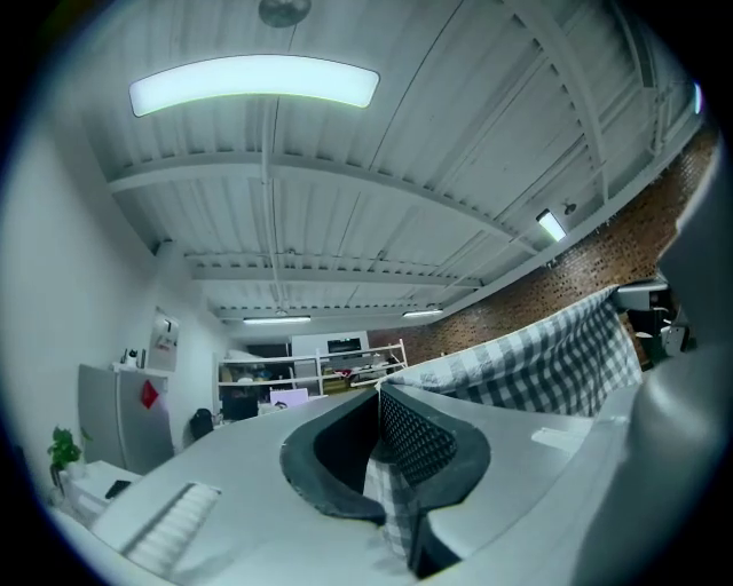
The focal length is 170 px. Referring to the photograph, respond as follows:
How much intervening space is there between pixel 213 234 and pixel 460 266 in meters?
3.726

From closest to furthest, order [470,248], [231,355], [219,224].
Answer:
[219,224], [470,248], [231,355]

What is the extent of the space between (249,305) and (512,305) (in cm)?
545.5

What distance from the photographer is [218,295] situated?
2.493m

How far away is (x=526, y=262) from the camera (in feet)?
9.170

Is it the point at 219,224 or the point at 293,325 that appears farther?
the point at 293,325

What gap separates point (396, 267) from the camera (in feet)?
8.906

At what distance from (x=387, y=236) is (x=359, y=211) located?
0.536m

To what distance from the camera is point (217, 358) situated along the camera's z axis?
8.205 ft

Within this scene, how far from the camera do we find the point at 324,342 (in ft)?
19.940

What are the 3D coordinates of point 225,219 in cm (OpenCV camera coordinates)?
(-139.1, -73.9, 129.4)

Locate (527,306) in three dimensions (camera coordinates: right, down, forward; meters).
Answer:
(3.194, 0.206, 2.811)

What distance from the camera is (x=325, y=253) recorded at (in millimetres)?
2117

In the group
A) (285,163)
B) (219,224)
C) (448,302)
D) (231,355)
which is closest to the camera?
(285,163)

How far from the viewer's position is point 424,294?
160.98 inches

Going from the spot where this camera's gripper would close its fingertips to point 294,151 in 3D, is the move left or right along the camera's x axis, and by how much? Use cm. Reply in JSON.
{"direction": "left", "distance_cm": 54.2}

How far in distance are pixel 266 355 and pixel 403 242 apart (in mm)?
4790

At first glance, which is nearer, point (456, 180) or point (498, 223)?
point (456, 180)

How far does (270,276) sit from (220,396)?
2.485 m

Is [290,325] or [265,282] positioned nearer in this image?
[265,282]

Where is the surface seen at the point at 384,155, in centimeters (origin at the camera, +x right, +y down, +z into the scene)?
(10.7, -108.1, 110.9)

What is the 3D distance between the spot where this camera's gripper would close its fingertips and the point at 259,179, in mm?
1631

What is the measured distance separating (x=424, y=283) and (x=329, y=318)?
237.3cm

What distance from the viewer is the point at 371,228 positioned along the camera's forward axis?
6.054ft

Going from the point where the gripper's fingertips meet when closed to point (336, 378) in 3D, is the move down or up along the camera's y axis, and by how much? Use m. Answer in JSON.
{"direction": "down", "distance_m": 1.556}

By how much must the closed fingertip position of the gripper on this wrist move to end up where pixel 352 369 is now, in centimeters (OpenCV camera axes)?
(-37.8, 145.1, 327.7)

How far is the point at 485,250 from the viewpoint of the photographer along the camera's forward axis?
258.0 centimetres
